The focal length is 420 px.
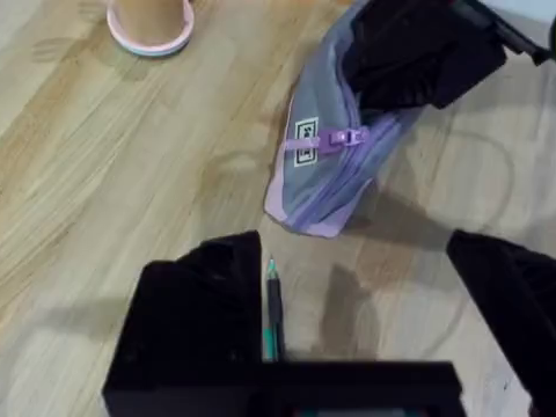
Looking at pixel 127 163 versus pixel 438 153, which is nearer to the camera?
pixel 127 163

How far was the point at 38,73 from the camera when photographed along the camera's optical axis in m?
0.370

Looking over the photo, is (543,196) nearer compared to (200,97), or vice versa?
(200,97)

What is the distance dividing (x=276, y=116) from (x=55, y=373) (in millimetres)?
283

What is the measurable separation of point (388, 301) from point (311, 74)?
0.202 metres

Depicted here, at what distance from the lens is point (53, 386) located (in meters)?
0.295

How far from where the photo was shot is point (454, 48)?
0.273 meters

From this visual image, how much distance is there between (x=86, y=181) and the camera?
34.7cm

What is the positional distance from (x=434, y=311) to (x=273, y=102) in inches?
9.45

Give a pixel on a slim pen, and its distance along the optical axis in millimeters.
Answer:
[272,313], 338 millimeters

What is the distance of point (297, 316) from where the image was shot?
1.136 feet

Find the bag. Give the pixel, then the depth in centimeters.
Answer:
(327, 174), 30.7 centimeters

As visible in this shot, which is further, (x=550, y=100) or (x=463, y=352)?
(x=550, y=100)

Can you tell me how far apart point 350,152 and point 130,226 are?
186 millimetres

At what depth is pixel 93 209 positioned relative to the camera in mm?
341

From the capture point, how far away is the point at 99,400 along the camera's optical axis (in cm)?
29.8

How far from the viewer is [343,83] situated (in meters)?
0.313

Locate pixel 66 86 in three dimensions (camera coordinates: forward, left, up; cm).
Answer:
(37.1, 18.9, 10.9)

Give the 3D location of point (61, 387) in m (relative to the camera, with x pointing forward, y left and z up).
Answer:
(0.296, 0.156, -0.129)
